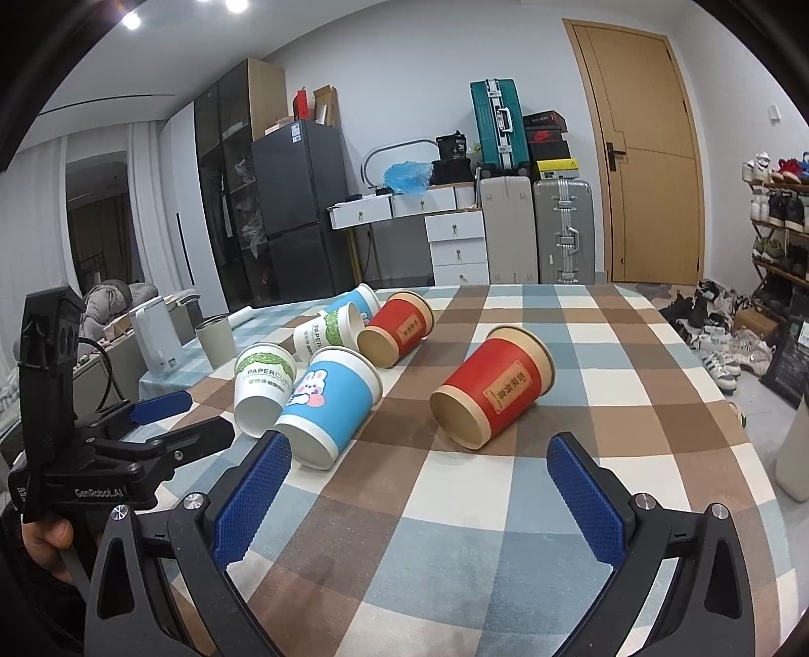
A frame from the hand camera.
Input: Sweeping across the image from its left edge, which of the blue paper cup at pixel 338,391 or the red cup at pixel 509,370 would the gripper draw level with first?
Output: The blue paper cup
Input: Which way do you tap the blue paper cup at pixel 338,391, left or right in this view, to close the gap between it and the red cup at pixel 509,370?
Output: Right
